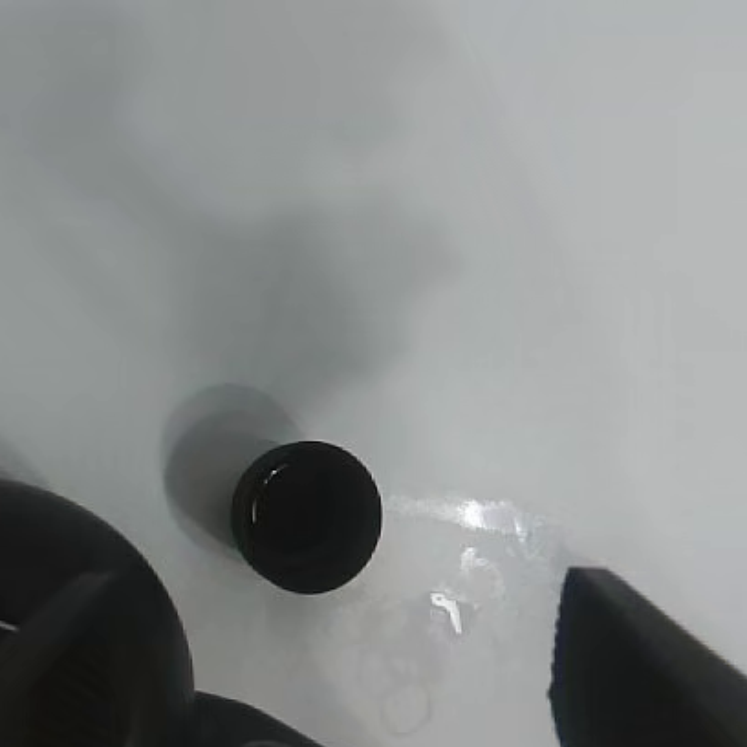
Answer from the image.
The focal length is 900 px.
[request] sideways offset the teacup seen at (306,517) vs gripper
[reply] 0.008 m to the left
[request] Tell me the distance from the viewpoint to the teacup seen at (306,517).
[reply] 0.305 m
